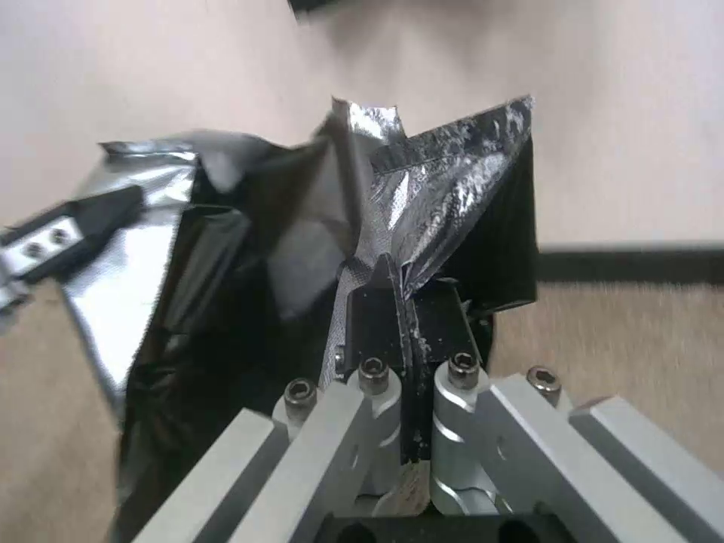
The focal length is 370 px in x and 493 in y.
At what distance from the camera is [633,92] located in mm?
425

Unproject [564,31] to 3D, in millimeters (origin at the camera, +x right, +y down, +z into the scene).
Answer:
(231, -207, 415)

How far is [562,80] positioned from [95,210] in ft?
1.588

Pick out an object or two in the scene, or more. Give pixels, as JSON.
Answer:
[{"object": "bag", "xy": [226, 248]}]

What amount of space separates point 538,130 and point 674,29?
5.82 inches

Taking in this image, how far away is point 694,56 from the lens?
39.0 cm

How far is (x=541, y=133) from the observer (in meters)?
0.482

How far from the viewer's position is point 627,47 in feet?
1.327

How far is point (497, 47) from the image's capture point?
0.447 meters

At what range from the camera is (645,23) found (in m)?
0.388

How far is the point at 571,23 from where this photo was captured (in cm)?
40.9

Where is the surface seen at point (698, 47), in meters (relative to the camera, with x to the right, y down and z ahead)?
(0.357, -0.178, 0.385)

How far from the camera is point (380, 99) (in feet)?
1.732
